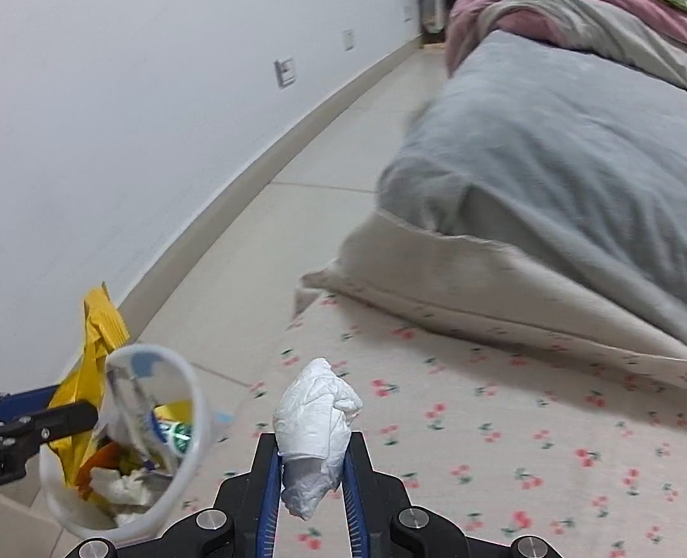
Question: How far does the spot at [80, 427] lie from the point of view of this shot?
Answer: 17.2 cm.

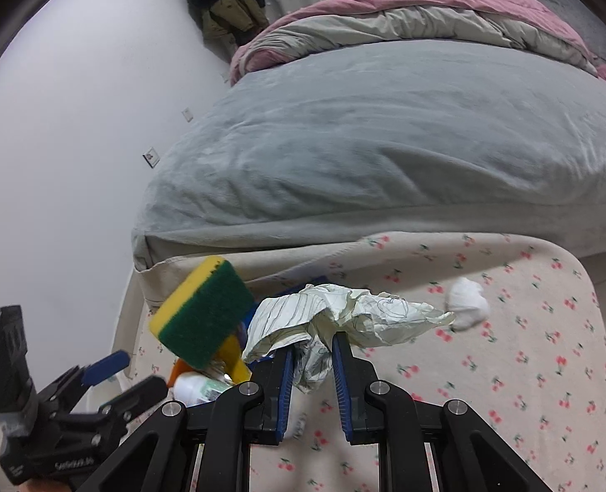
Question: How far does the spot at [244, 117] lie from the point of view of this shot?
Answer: 30.6 cm.

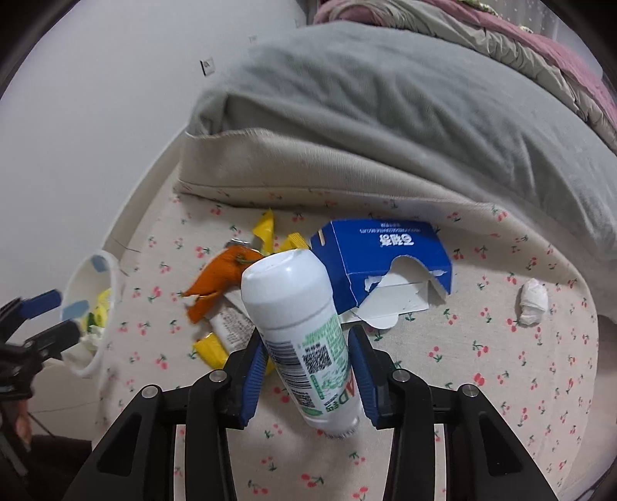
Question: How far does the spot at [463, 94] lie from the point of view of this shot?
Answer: 12.4 cm.

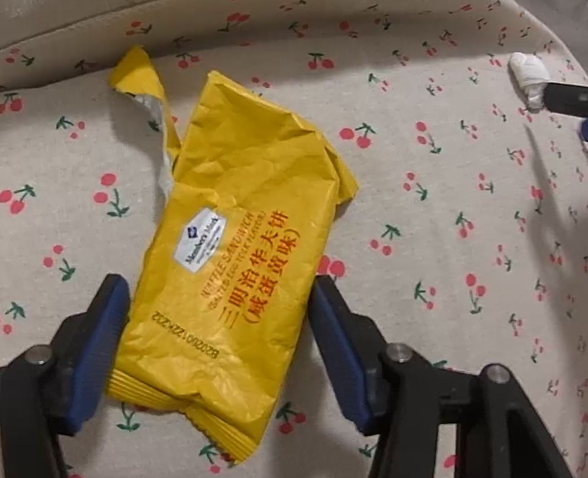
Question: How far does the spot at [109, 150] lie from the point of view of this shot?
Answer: 12.9 cm.

